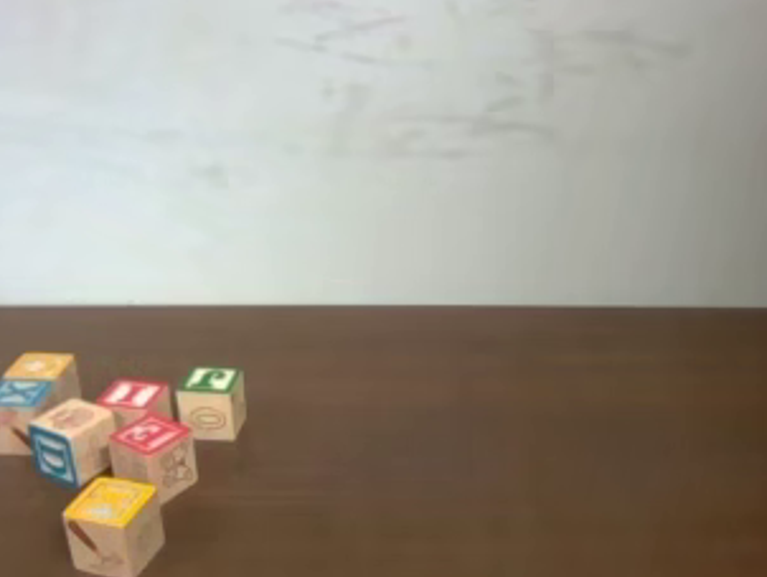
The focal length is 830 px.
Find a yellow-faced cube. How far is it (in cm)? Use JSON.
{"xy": [113, 517], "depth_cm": 35.1}
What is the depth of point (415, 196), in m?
0.592
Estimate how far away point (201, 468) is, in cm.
43.9
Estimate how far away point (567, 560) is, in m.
0.380
